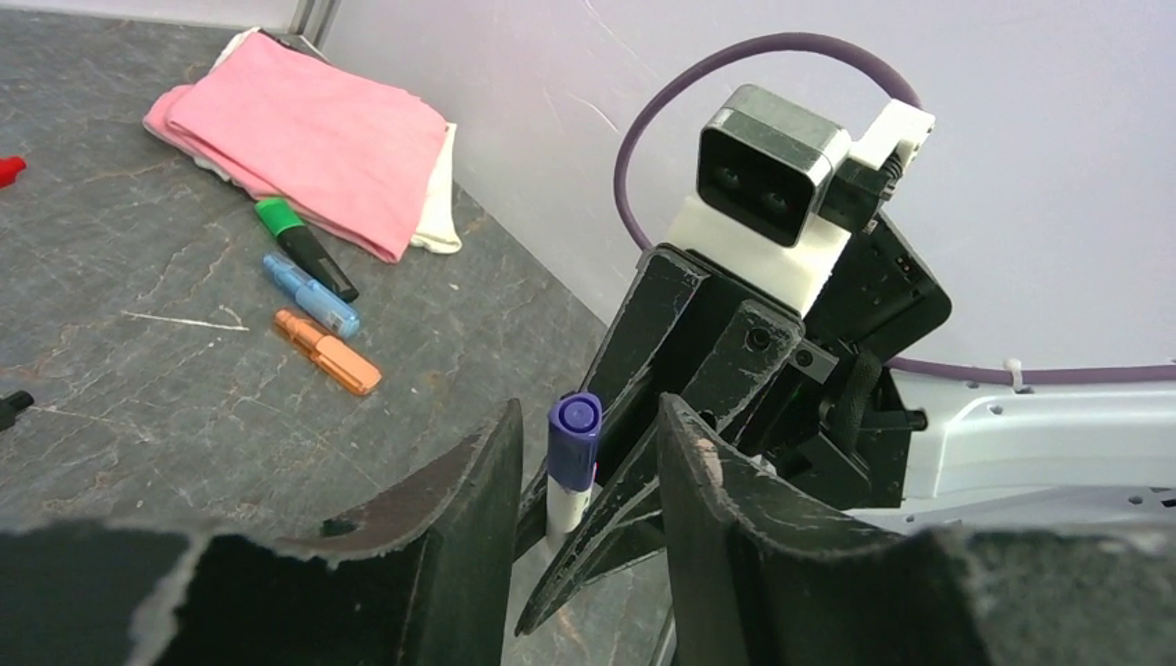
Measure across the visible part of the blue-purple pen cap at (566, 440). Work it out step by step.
Real size ~ 1.1 cm
Opposite edges: (548, 439), (597, 444)
Apparent size = sqrt((597 - 548)**2 + (444 - 439)**2) = 49 px
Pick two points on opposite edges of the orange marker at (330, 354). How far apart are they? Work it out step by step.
Real size ~ 8.7 cm
Opposite edges: (276, 313), (374, 388)
Apparent size = sqrt((374 - 276)**2 + (388 - 313)**2) = 123 px
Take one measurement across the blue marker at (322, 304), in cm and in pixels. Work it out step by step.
Real size ~ 8.9 cm
Opposite edges: (263, 257), (355, 331)
Apparent size = sqrt((355 - 263)**2 + (331 - 257)**2) = 118 px
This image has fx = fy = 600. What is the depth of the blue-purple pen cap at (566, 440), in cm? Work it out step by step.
Distance = focal length * real size / apparent size = 600 * 1.1 / 49 = 13.5 cm
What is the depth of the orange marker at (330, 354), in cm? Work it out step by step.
Distance = focal length * real size / apparent size = 600 * 8.7 / 123 = 42.4 cm
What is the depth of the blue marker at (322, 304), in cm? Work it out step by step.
Distance = focal length * real size / apparent size = 600 * 8.9 / 118 = 45.3 cm
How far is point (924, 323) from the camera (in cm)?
26.7
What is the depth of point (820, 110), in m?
0.578
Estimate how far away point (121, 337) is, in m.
0.354
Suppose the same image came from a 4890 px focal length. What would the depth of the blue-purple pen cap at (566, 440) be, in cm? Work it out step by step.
Distance = focal length * real size / apparent size = 4890 * 1.1 / 49 = 109.8 cm
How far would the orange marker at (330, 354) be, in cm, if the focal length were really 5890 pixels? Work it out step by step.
Distance = focal length * real size / apparent size = 5890 * 8.7 / 123 = 416.6 cm
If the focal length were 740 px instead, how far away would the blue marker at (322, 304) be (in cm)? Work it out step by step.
Distance = focal length * real size / apparent size = 740 * 8.9 / 118 = 55.8 cm
